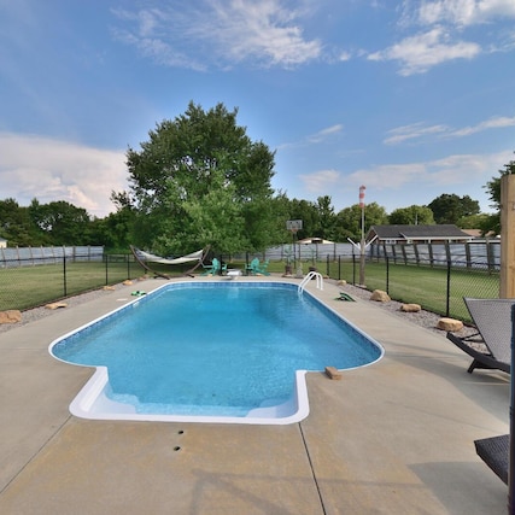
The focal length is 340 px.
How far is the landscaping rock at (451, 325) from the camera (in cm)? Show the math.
Edge pixels: (437, 322), (463, 327)
Physical span ≈ 40.5 cm
Apparent span = sqrt((463 - 437)^2 + (327 - 322)^2) = 26 px
Depth = focal length * physical span / apparent span = 340 * 40.5 / 26 = 529.6 cm
